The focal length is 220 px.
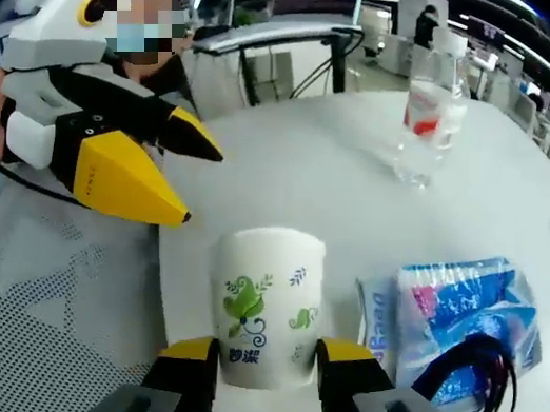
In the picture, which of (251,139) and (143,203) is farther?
(251,139)

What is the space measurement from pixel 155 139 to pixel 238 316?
121 millimetres

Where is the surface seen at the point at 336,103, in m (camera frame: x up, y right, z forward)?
(0.190, 0.114, 0.370)

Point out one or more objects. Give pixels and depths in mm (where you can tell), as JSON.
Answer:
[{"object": "white bench", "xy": [326, 172], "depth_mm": 243}, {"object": "blue packet", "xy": [463, 313]}, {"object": "water bottle", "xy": [432, 101]}, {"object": "paper cup", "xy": [268, 306], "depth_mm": 89}]

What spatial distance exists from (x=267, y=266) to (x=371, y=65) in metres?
4.313

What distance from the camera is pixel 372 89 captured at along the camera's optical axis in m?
2.275

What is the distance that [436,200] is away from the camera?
0.672ft

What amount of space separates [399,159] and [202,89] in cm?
142.8

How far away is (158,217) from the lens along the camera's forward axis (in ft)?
0.237

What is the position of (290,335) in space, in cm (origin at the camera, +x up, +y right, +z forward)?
(-5.6, 0.7, 8.5)

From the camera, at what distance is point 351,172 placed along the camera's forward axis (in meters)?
0.241

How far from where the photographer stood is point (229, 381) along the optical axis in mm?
79

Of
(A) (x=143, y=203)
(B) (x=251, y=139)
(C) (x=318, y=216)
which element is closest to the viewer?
(A) (x=143, y=203)

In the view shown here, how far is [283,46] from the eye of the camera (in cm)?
137.7

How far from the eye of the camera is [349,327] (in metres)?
0.135

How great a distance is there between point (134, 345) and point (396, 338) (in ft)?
0.663

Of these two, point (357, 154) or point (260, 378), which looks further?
point (357, 154)

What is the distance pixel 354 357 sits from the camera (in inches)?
2.95
